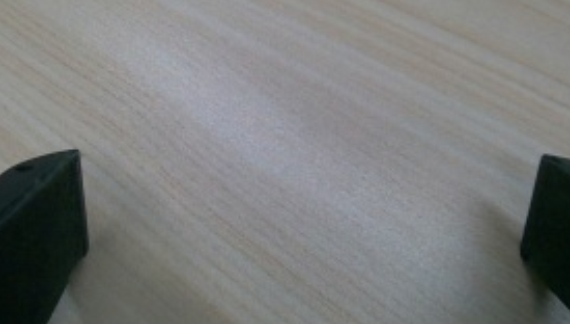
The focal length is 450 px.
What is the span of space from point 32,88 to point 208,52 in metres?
0.046

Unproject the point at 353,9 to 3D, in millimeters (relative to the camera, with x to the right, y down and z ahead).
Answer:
(19, -43, 127)

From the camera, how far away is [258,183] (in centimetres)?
10.4

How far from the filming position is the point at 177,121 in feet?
0.359

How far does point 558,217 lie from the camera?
0.080 m

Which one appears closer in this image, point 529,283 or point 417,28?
point 529,283

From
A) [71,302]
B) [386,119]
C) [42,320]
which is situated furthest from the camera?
[386,119]

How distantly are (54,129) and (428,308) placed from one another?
0.094 m

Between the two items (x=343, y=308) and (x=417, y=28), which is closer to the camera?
(x=343, y=308)

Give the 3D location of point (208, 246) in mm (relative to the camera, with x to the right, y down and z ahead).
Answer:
(-17, 18, 98)

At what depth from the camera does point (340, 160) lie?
0.354ft

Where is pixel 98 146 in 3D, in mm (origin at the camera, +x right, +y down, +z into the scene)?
(-45, -4, 106)

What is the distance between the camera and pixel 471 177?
108 millimetres

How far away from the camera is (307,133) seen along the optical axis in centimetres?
11.0

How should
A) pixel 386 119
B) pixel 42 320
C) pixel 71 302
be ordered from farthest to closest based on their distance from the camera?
pixel 386 119, pixel 71 302, pixel 42 320

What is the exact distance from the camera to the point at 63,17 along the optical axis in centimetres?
12.0

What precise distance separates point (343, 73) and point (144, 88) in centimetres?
5.2

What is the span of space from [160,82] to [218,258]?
48 millimetres

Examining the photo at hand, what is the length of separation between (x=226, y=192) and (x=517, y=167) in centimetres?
6.9

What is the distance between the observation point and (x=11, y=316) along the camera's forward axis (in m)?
0.060

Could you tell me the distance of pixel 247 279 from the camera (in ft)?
0.315

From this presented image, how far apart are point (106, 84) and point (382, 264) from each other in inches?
3.13

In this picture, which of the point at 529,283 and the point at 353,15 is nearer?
the point at 529,283
